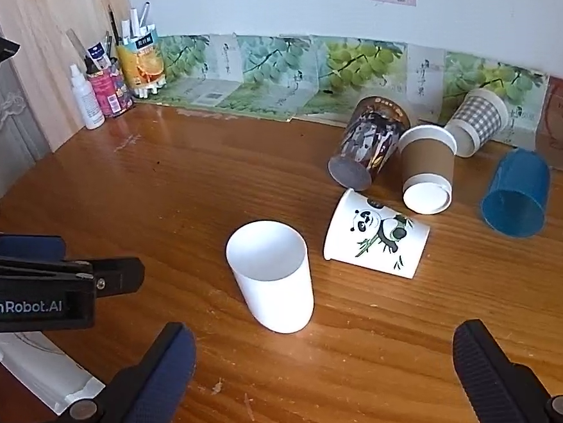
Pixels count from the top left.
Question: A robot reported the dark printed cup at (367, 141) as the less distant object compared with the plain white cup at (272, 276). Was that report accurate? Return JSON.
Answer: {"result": "no"}

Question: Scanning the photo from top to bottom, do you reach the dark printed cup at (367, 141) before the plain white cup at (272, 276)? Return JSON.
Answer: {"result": "yes"}

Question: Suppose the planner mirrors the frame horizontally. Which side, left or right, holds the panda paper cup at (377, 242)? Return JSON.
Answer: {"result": "left"}

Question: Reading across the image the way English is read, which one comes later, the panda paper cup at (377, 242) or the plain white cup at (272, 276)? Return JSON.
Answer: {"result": "the panda paper cup"}

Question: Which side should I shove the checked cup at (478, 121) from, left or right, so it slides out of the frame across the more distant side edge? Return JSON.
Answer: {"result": "right"}

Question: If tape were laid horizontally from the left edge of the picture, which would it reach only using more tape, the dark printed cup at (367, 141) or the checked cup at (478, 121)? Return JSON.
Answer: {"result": "the checked cup"}

